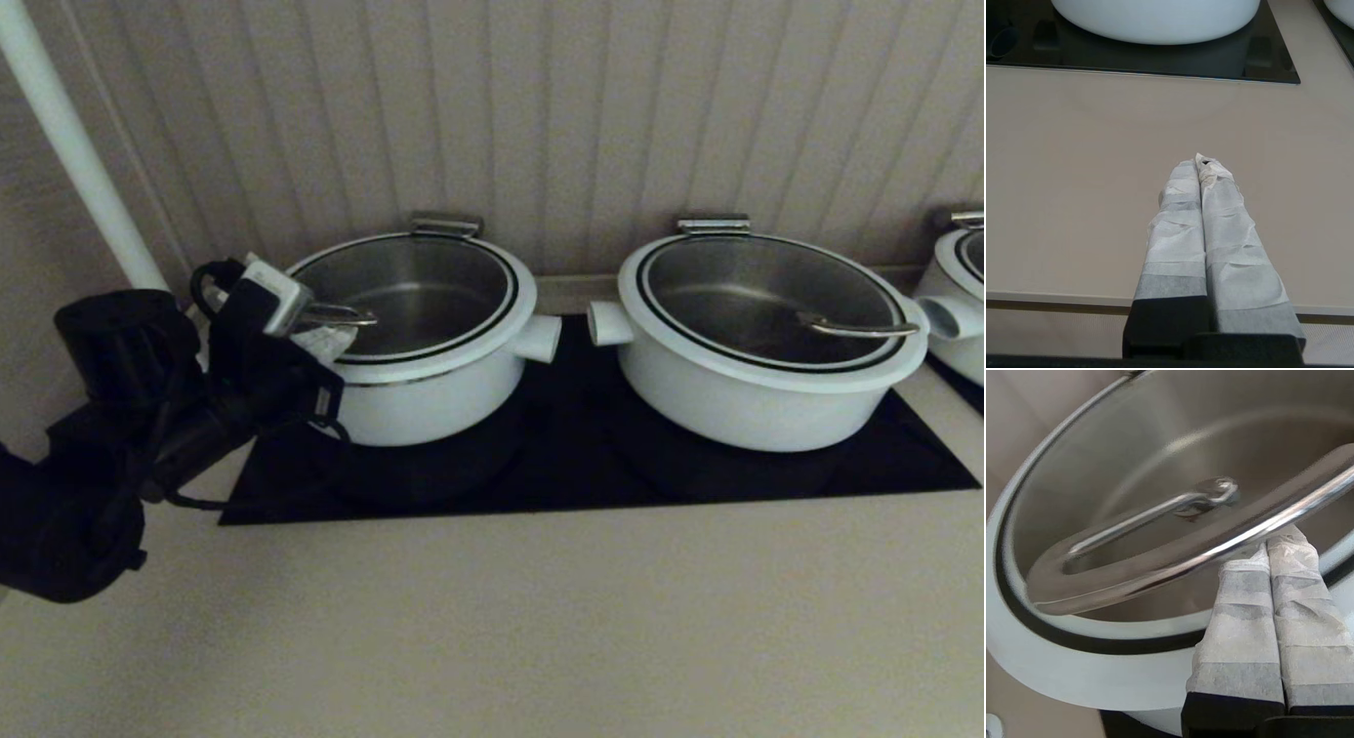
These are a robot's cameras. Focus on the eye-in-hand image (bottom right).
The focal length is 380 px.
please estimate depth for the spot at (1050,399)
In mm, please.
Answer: 426 millimeters
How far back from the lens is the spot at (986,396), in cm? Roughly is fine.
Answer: 41 centimeters
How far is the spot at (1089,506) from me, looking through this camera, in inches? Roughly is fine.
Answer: 15 inches
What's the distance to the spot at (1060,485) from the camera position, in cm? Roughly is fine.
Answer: 36 centimeters
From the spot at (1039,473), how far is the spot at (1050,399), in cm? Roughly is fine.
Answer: 13 centimeters
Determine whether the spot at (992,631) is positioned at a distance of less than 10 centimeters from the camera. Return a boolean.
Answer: false
